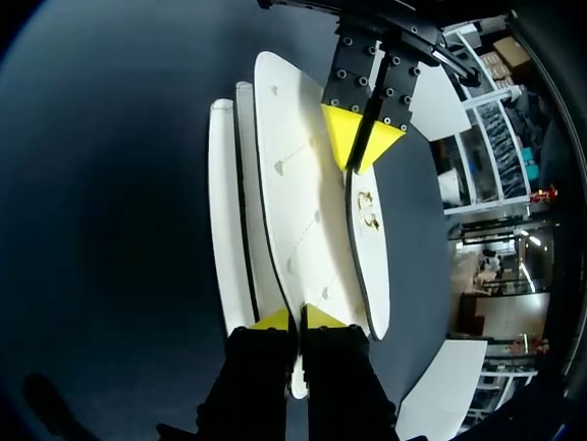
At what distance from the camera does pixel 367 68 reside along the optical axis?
4.34 inches

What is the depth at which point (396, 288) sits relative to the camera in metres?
0.269

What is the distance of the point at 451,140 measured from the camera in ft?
7.053

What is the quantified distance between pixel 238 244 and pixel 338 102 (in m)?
0.116

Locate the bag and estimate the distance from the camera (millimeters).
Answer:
(296, 206), 118 millimeters

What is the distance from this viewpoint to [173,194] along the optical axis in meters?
0.123

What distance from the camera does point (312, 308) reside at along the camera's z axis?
10.2 cm

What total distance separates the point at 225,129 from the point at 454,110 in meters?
0.494

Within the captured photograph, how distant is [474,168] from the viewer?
5.743 ft

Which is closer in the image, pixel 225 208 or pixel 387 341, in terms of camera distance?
pixel 225 208

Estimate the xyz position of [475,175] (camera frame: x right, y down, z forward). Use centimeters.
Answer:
(202.6, -52.6, 173.9)

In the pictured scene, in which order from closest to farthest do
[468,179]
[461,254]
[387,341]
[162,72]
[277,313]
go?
1. [277,313]
2. [162,72]
3. [387,341]
4. [468,179]
5. [461,254]

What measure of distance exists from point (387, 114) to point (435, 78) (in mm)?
300

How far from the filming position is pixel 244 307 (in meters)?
0.137

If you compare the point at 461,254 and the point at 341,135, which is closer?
the point at 341,135

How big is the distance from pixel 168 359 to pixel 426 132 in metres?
0.645

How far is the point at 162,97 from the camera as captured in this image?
0.122 metres

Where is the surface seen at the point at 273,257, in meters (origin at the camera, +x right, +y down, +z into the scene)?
(-0.009, 0.017, 0.097)
